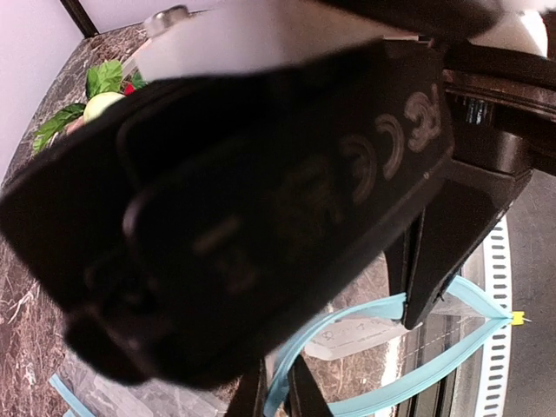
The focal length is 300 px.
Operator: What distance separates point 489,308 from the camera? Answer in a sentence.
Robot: From where the picture was taken, point 489,308 is about 12.3 cm away.
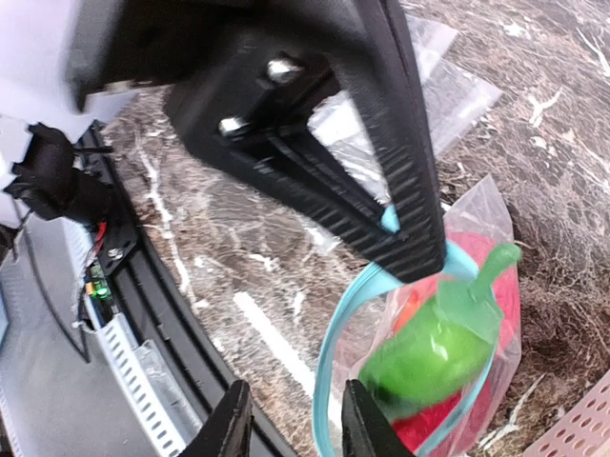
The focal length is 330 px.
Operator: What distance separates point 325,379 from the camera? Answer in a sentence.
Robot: From where the picture was taken, point 325,379 is about 11.7 cm away.
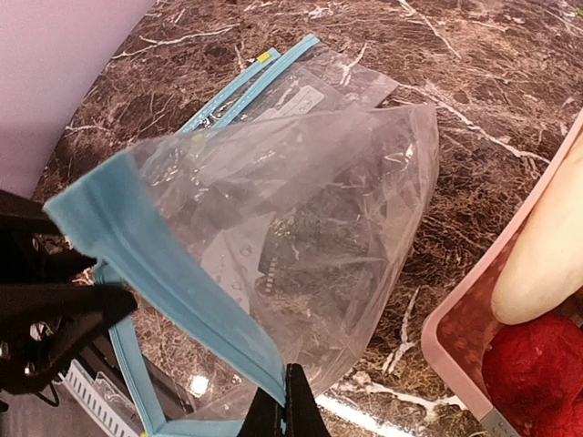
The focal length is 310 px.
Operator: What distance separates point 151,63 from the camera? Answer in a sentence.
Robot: From where the picture was taken, point 151,63 is about 42.6 cm away.
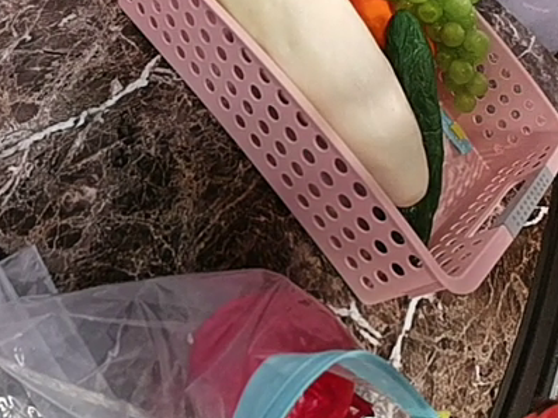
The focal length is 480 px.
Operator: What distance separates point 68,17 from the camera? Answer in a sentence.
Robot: From where the picture was taken, point 68,17 is about 29.2 cm away.
